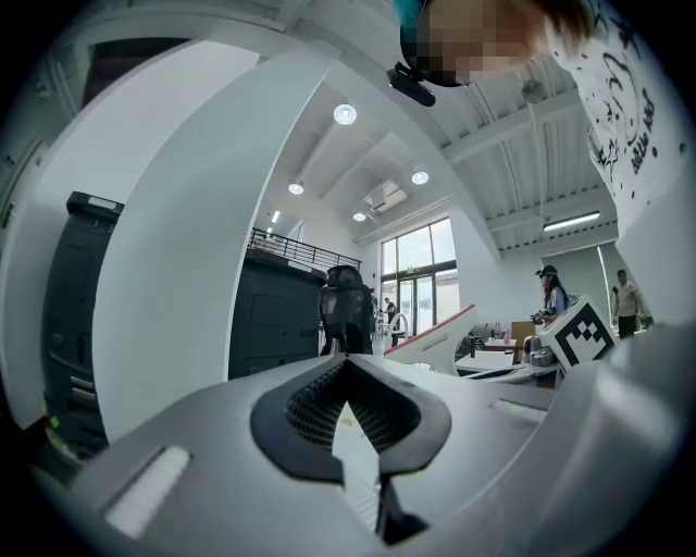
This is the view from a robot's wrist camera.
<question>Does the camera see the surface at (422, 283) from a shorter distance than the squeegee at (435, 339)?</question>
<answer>nope</answer>
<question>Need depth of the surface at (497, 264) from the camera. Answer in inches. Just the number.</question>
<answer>135</answer>
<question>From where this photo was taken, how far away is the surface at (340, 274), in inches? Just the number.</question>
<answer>45</answer>
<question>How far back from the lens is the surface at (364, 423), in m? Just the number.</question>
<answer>0.08</answer>
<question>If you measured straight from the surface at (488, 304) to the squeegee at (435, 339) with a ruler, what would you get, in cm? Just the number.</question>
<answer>492</answer>
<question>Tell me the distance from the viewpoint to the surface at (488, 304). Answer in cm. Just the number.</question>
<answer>347</answer>
